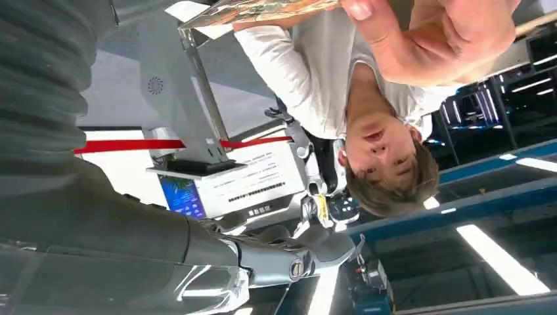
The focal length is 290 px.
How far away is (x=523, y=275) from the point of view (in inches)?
82.61

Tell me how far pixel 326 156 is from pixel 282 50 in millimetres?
1482

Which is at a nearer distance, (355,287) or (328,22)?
(328,22)

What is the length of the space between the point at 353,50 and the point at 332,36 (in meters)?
0.05

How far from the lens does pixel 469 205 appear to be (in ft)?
11.34

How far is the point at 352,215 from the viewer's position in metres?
2.09

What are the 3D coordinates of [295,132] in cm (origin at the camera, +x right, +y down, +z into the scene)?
(11.6, -18.8, 193.9)

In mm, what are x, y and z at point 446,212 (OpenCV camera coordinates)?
(2106, 659, 3536)

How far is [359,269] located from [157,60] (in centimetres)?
194.4

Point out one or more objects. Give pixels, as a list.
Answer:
- card (259,10)

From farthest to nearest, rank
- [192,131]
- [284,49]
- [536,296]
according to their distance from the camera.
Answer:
1. [536,296]
2. [192,131]
3. [284,49]

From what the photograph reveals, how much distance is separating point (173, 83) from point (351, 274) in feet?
5.94

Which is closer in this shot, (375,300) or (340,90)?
(340,90)

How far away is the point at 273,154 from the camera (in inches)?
264.08

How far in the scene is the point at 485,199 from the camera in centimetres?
343.0

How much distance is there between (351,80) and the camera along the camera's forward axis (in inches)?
25.00

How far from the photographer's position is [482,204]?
343.4 cm

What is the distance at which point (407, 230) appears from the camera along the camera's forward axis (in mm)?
3761
